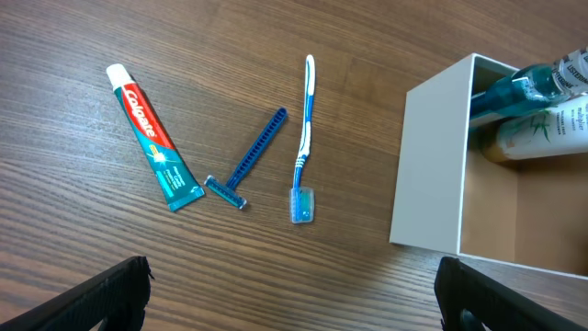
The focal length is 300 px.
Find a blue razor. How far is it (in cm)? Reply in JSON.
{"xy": [223, 189], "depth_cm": 29.1}
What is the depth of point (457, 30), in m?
0.41
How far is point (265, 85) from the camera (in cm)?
32.6
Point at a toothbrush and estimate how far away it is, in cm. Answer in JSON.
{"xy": [300, 193], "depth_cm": 31.3}
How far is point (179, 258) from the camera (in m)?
0.28
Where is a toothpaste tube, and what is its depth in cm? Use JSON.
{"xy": [182, 189], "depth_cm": 28.2}
